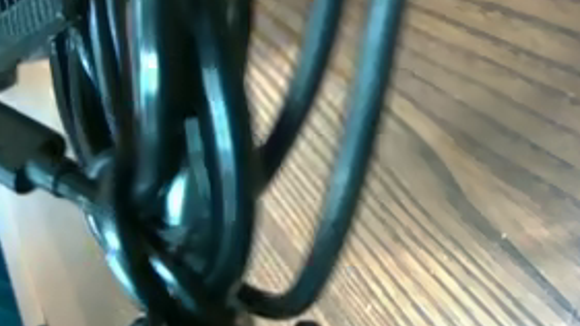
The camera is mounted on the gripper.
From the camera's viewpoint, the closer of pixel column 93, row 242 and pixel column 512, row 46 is pixel column 512, row 46.
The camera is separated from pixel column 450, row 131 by eighteen centimetres.
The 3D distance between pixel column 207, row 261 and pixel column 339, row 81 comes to twelve centimetres.
